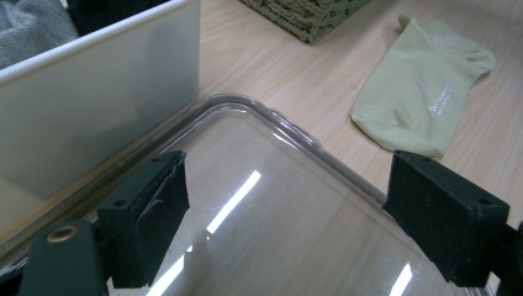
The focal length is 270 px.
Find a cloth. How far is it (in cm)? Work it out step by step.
Pixel: (408, 105)
Edge pixels: (379, 65), (462, 112)
Span in the image = √((462 - 379)² + (112 - 65)²) = 95 px
Real span ≈ 7.6 cm
Distance from the camera = focal length · real span / span in the image = 270 · 7.6 / 95 = 21.6 cm
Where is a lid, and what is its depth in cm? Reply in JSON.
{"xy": [288, 232], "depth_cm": 14.5}
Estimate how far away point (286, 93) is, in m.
0.20
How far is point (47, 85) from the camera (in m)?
0.09
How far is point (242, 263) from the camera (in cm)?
13.4
